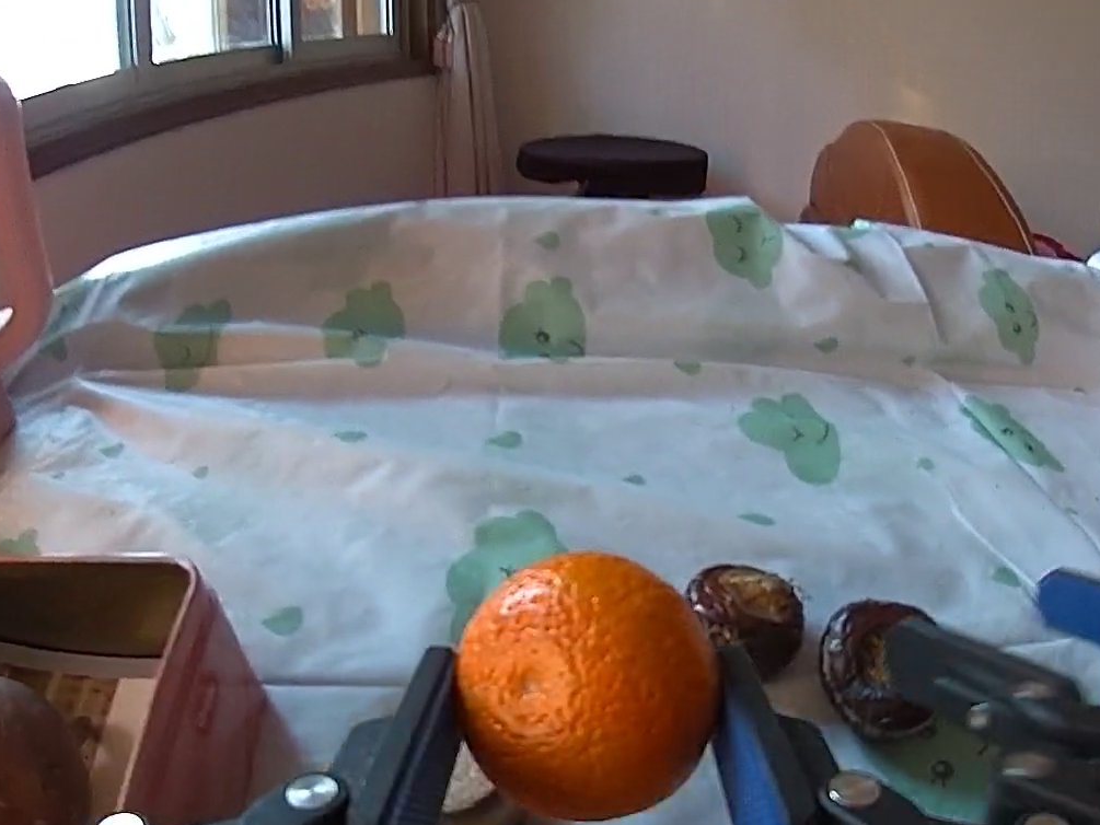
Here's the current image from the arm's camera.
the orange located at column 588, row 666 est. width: 4.2 centimeters
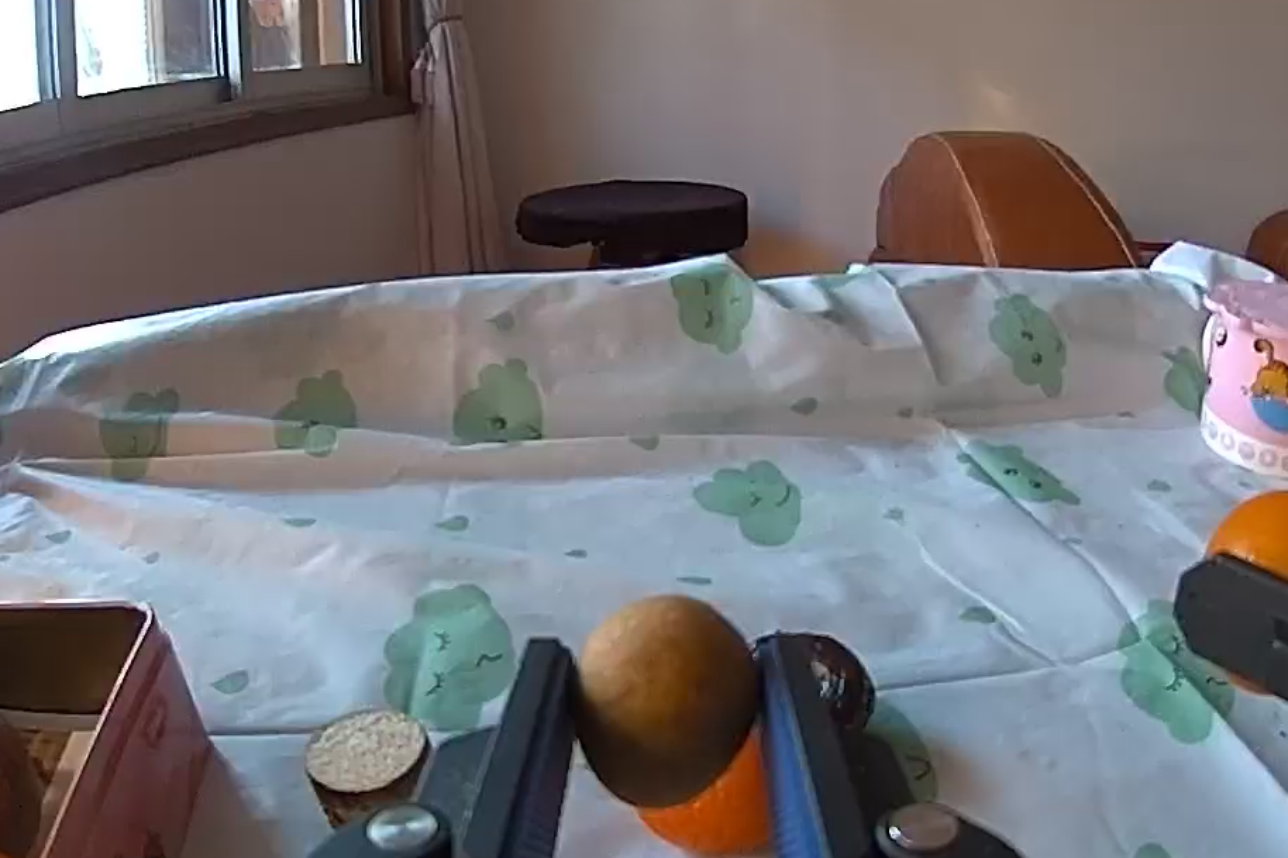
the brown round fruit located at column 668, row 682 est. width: 2.4 centimeters
